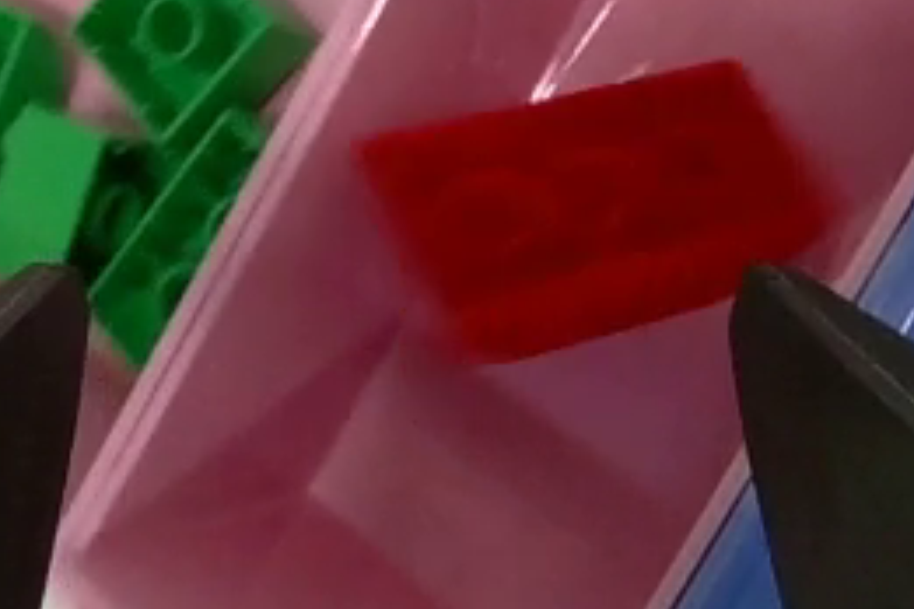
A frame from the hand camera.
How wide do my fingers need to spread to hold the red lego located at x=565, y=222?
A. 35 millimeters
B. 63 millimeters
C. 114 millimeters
A

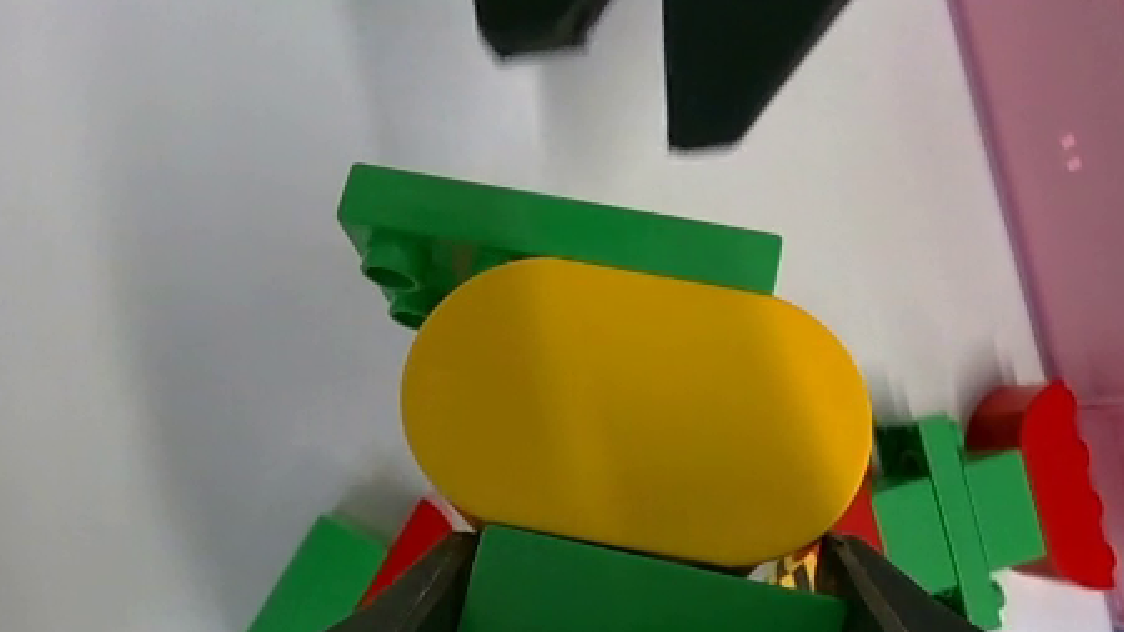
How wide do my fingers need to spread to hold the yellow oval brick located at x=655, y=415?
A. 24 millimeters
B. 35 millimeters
B

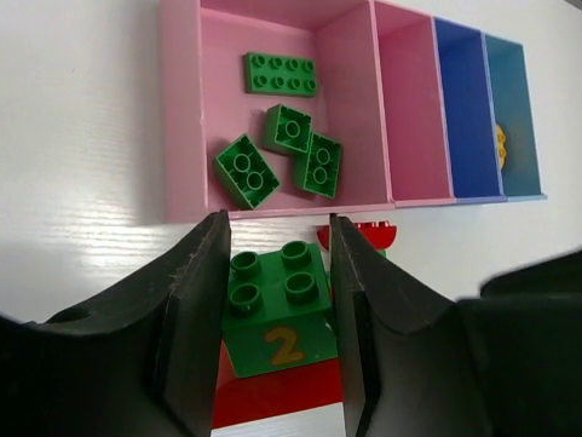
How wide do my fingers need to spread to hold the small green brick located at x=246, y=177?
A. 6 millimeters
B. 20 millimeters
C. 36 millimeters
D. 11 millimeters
C

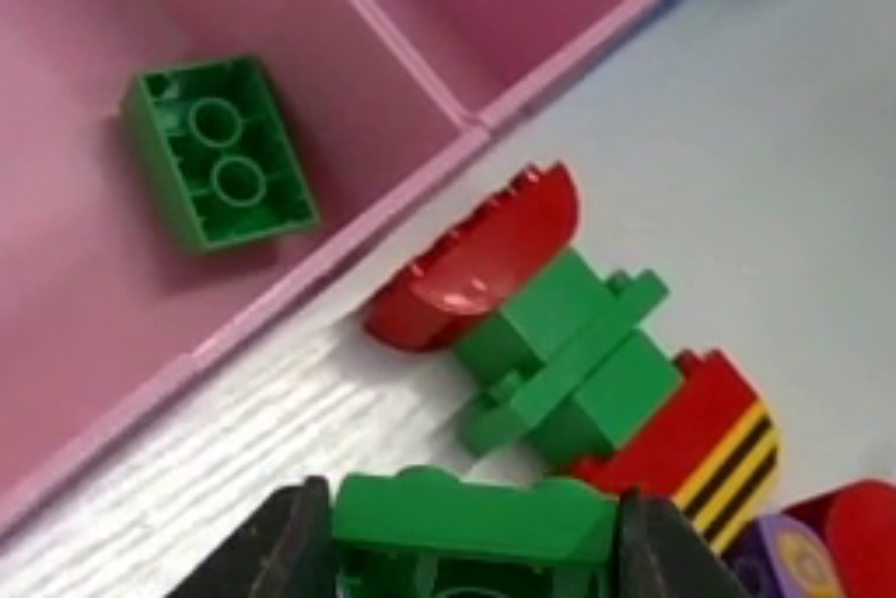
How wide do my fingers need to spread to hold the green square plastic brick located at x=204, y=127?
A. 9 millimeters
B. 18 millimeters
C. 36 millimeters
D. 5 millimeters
C

